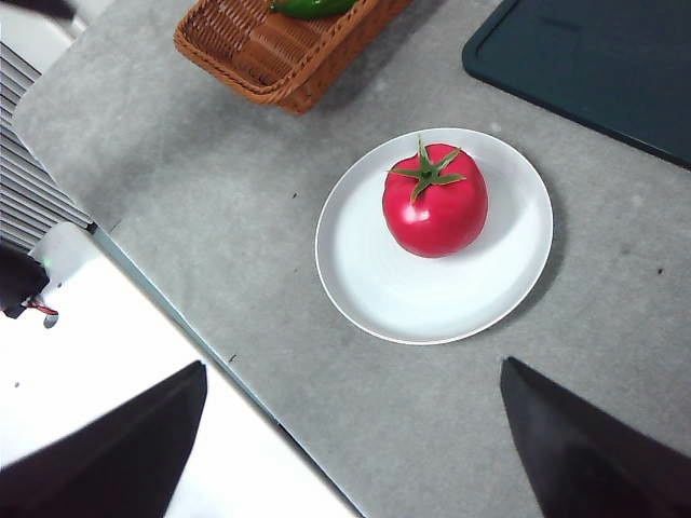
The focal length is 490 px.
Which way should I jog the tool to line it up with the tomato at (435,191), left or right? Right.
What side-to-side motion aligns the claw with the plate at (400,296), in millimetres? Right 36 mm.
